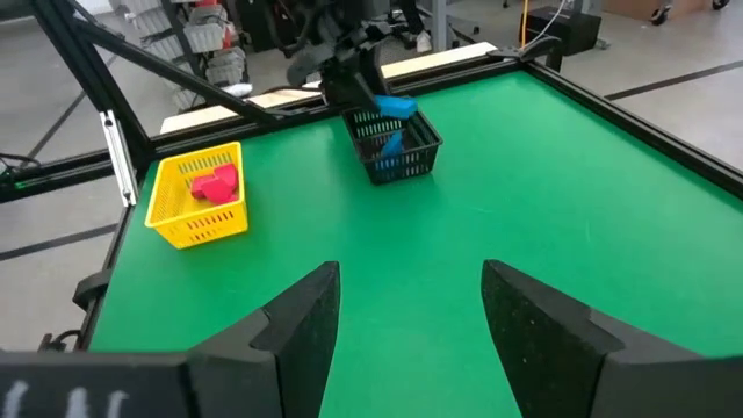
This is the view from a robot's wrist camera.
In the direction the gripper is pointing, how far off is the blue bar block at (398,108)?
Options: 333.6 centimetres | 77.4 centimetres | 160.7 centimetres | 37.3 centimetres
37.3 centimetres
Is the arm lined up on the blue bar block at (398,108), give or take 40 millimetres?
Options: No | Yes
Yes
